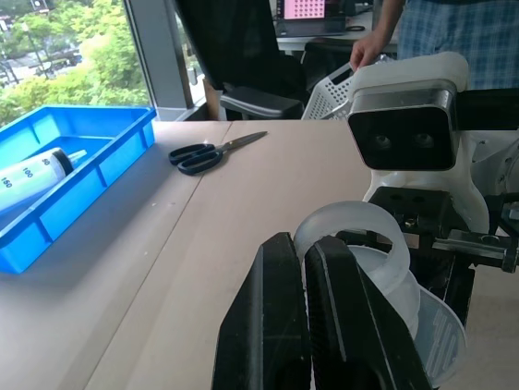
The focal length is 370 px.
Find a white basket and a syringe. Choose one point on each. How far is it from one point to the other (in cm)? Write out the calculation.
White basket: at (329, 103), depth ≈ 89.7 cm
Syringe: at (4, 188), depth ≈ 46.7 cm
Gap across the image ≈ 55.9 cm
Depth gap = 89.7 - 46.7 = 43.0 cm
Distance = sqrt(gap across the image^2 + depth gap^2) = sqrt(55.9^2 + 43.0^2) = 70.5 cm
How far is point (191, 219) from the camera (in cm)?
45.7
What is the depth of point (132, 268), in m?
0.396
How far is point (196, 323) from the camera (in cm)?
33.6
